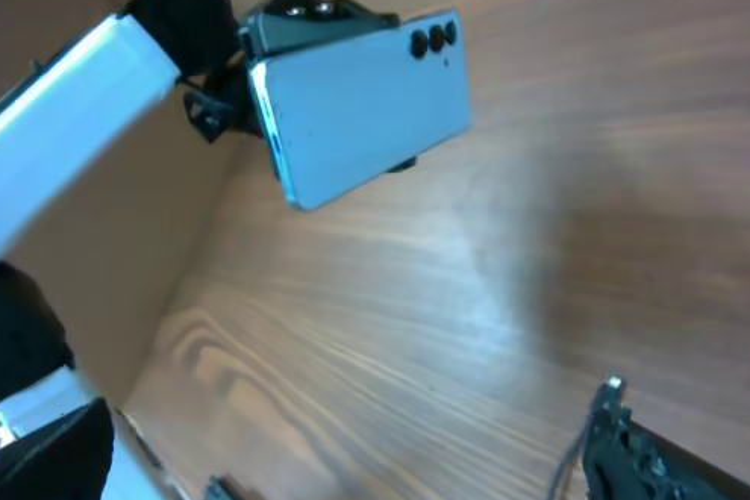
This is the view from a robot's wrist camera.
the phone - width (inches)	2.7
range to the phone (inches)	9.8
